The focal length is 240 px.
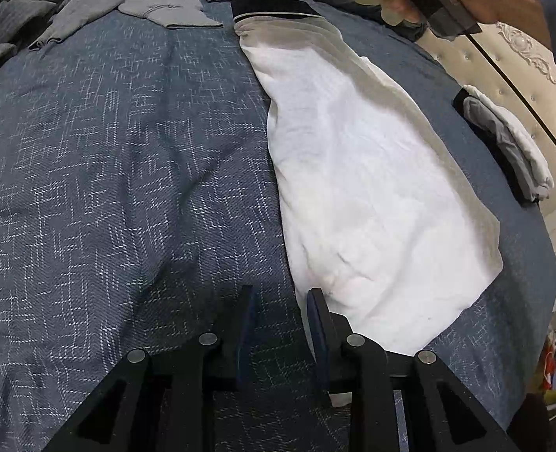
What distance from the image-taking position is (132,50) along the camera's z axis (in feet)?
0.41

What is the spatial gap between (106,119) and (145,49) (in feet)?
0.30

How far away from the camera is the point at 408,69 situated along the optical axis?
42.2cm

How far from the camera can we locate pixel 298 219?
0.13 m

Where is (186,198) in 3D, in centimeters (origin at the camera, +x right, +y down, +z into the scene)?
(-4.2, -1.3, 10.5)

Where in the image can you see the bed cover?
[104,166]

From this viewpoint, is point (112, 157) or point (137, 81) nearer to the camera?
point (112, 157)

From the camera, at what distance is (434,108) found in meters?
0.34

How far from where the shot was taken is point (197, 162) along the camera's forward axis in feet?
0.37

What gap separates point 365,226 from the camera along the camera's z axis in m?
0.13

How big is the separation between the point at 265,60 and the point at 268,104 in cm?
5.3

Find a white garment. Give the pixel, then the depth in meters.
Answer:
[358,181], 0.145 meters

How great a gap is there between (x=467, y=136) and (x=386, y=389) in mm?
531

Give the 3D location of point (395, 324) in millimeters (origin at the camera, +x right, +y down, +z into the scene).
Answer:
(71, 60, 125)

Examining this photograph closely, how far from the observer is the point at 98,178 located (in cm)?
8.7

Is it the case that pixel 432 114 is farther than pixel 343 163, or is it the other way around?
pixel 432 114

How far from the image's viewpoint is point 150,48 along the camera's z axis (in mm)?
134

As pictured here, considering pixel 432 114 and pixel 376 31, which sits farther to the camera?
pixel 376 31
